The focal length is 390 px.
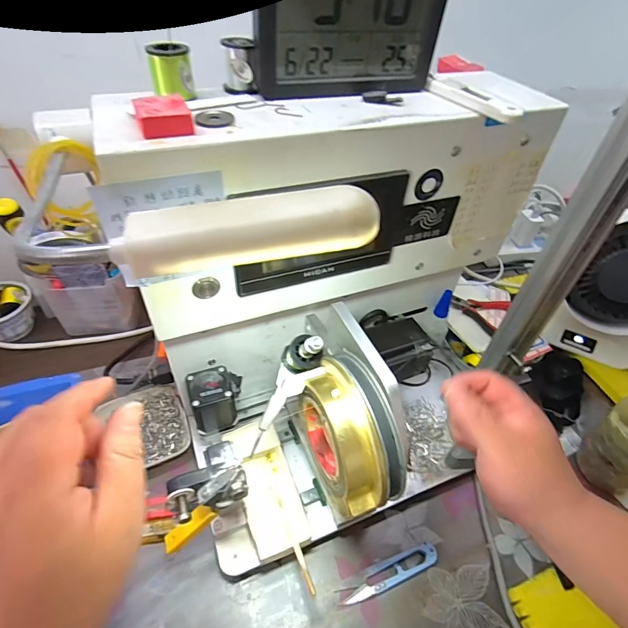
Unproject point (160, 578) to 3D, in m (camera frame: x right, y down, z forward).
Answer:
(-0.143, 0.247, 0.367)

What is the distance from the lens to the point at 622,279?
0.511 m

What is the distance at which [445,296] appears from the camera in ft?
1.569

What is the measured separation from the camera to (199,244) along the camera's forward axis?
0.124m

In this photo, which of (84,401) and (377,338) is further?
(377,338)

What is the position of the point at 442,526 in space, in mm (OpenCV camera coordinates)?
(134, 222, 412)

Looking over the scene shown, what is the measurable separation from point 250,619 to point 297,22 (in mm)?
470

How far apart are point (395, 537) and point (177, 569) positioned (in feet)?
0.704

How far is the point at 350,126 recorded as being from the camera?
25.5 centimetres

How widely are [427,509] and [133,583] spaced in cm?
29.5

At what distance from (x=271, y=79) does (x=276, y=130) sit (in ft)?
0.185

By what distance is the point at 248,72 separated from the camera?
0.276 meters

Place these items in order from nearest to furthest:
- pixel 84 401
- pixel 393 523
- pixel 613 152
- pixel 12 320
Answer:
1. pixel 84 401
2. pixel 613 152
3. pixel 393 523
4. pixel 12 320

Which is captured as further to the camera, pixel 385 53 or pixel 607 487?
pixel 607 487

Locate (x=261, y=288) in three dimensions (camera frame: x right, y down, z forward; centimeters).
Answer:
(-4.2, -2.0, 31.1)

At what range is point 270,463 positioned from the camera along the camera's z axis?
0.424 metres

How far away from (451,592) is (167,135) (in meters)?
0.447

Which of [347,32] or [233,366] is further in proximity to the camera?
[233,366]

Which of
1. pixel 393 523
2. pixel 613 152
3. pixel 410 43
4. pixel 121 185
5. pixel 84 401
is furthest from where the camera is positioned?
pixel 393 523

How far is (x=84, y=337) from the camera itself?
565 millimetres

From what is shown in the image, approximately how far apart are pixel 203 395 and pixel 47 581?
229mm

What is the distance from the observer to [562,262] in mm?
315

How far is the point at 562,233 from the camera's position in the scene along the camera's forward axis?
0.305 meters
